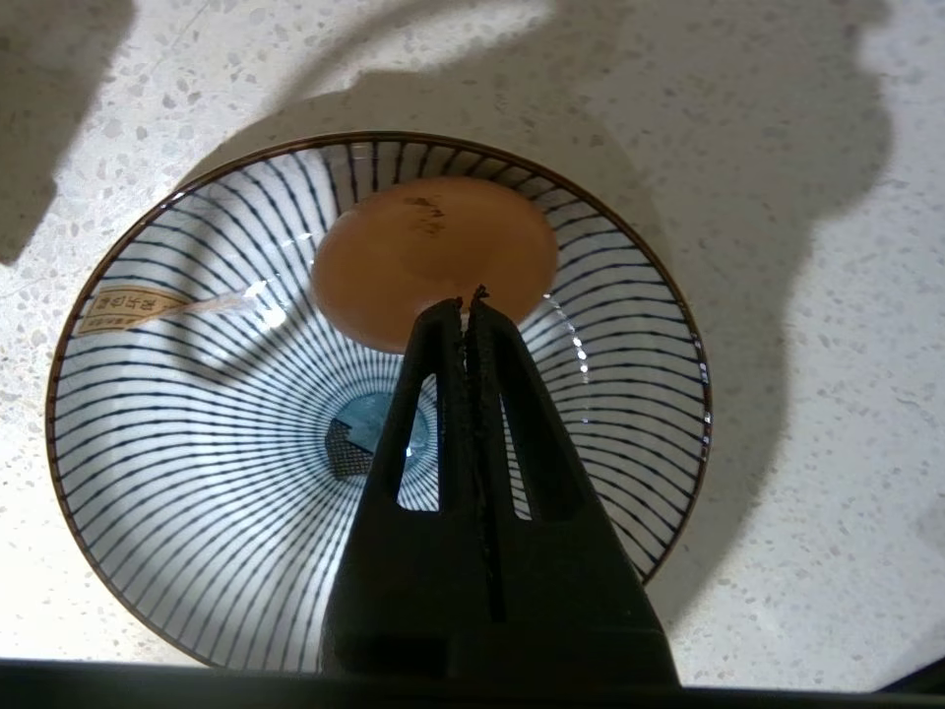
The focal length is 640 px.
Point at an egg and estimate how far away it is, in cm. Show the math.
Position in the image: (434, 258)
Edges: (313, 289), (552, 229)
Size in the image = sqrt((552 - 313)^2 + (289 - 229)^2) = 246 px
Real size: about 5.6 cm
Distance = focal length * real size / size in the image = 640 * 5.6 / 246 = 14.6 cm
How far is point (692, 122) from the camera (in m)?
0.17
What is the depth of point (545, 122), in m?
0.17
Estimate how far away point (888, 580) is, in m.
0.24
